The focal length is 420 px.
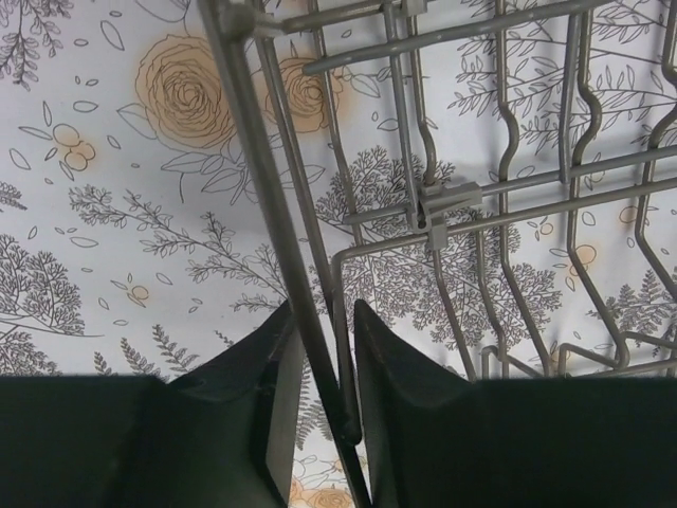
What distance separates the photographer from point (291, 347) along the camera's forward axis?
9.7cm

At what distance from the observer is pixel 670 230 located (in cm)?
17.9

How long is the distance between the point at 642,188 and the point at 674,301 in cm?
6.7

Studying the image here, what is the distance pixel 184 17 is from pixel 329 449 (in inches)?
8.93

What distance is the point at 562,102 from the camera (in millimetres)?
152

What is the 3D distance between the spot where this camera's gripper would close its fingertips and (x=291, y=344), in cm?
4.5

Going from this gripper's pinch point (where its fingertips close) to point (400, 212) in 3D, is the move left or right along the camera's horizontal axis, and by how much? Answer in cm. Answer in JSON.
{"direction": "right", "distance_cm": 3.0}

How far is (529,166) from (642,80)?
0.05m

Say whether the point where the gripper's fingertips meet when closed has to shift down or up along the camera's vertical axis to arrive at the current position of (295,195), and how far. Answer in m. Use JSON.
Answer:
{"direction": "up", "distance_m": 0.043}

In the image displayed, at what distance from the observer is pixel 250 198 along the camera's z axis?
16.9cm

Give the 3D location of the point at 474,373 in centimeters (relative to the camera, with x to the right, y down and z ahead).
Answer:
(7.5, 6.0, 21.4)

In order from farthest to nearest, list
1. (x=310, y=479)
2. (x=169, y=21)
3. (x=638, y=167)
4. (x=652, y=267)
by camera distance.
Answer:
(x=310, y=479)
(x=652, y=267)
(x=638, y=167)
(x=169, y=21)

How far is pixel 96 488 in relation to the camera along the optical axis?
2.8 cm

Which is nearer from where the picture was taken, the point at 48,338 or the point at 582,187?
the point at 582,187

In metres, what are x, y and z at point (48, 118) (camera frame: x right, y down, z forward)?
(-0.105, -0.052, 0.152)

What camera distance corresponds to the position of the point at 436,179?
164 mm

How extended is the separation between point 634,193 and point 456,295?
0.08m

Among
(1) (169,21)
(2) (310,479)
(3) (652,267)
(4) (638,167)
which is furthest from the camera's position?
(2) (310,479)

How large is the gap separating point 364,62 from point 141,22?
0.08m

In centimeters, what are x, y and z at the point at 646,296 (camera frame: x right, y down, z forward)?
(15.1, 1.9, 19.6)

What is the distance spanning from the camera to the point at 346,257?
0.18m

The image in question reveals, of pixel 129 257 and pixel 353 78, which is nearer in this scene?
pixel 353 78

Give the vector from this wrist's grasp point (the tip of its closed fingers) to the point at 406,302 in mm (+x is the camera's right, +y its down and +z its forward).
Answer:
(37, 3, 45)

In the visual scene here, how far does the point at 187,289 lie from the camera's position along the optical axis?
189mm

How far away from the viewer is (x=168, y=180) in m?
0.17

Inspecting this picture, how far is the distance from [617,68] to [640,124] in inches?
0.98
